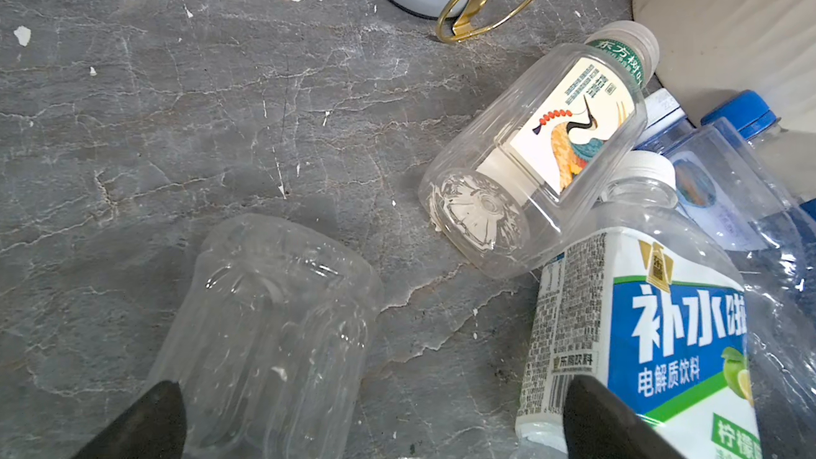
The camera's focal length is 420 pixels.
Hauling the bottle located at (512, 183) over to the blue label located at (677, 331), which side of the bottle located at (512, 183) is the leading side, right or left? Right
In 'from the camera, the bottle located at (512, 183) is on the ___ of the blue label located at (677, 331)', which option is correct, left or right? Left
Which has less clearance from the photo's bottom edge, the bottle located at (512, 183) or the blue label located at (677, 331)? The blue label
